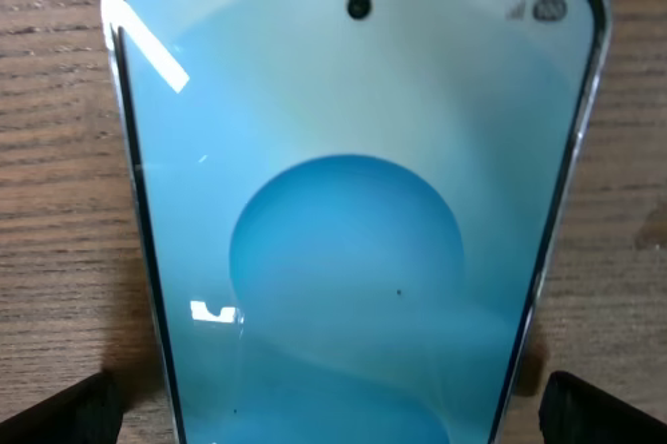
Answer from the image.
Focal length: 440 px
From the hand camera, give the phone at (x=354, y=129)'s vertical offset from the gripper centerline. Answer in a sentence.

Moving 58 mm up aligns it.

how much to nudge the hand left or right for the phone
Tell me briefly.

4 mm to the right or so.

